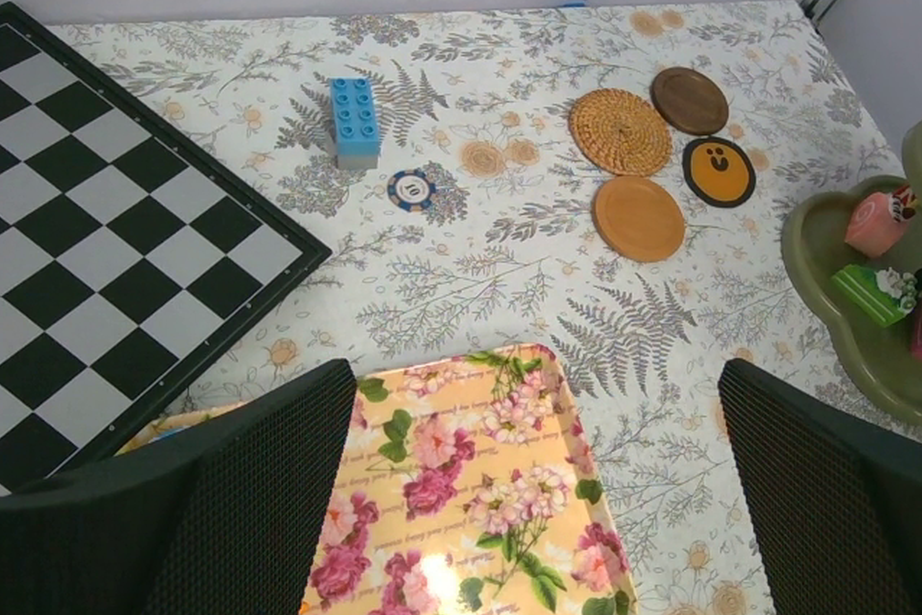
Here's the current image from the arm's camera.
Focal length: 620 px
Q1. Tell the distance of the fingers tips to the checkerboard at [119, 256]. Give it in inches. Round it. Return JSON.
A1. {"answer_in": 15}

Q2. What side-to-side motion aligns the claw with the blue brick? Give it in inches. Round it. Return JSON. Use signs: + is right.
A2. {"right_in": -6}

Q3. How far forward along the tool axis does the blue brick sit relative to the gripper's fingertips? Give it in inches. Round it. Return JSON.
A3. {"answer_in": 13}

